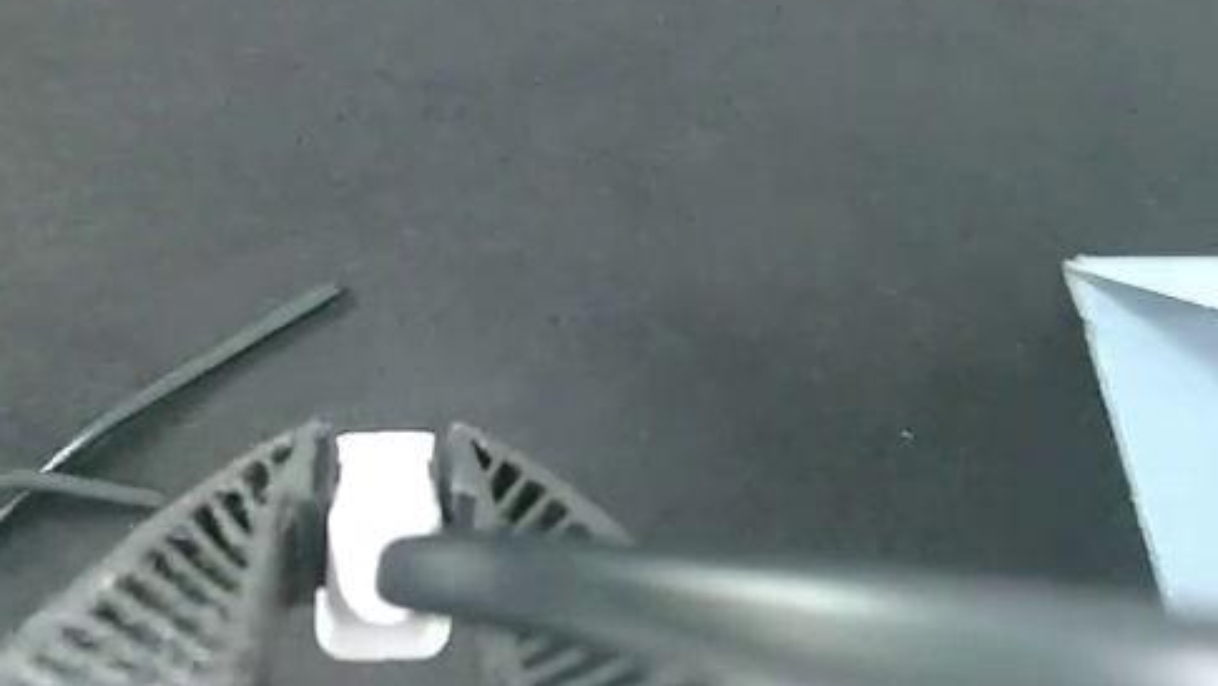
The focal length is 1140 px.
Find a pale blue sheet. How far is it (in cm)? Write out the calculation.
Position in the image: (1184, 413)
Endpoints: (1161, 260), (1161, 589)
Size in the image = 589 − 260 = 329 px
Physical size ≈ 7.4 cm
Depth = focal length × physical size / size in the image = 1140 × 7.4 / 329 = 25.6 cm
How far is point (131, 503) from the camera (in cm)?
25.5
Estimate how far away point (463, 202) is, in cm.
28.3
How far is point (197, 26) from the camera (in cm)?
31.3
